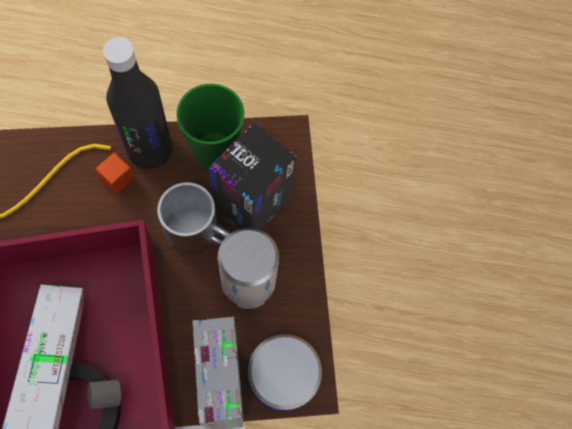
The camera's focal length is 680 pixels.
Determine whether the block at (115, 172) is located at a distance greater than 600mm from the camera. (yes/no)
yes
Can you tell how far the can at (284, 372) is from the camera? Give it in millimeters.
779
Please estimate how far the block at (115, 172) lies from the can at (284, 372). Give it in millimeters.
323
What's the depth of the cup at (210, 121) in this frame? Give it in millimeters.
883
What distance is point (83, 343) from the camera at? Give it in millimeters.
810
